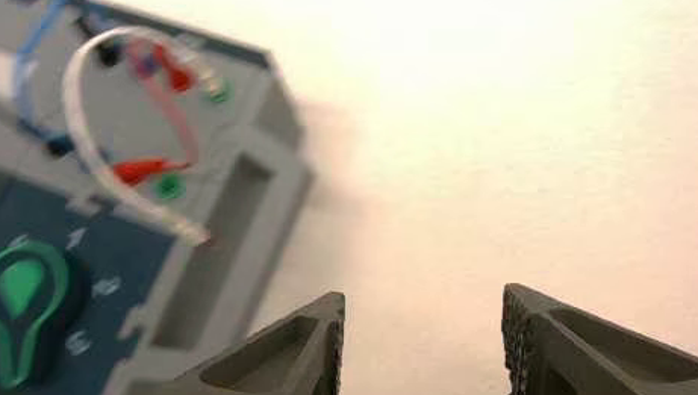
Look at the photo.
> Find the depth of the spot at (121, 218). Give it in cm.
33.0 centimeters
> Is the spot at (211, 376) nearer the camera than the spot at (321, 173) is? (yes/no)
Yes
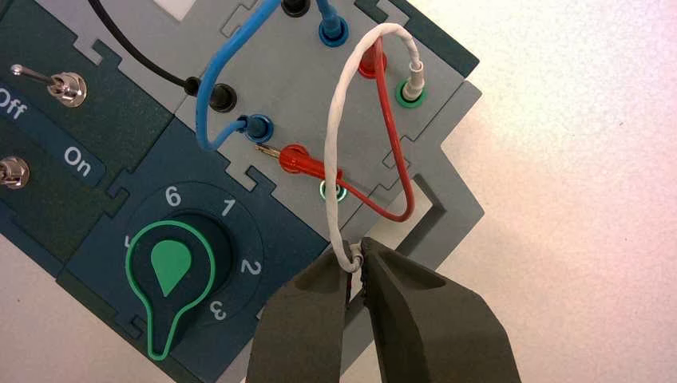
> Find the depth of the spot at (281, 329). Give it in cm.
7.1 centimeters
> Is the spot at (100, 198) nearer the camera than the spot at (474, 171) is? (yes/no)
Yes
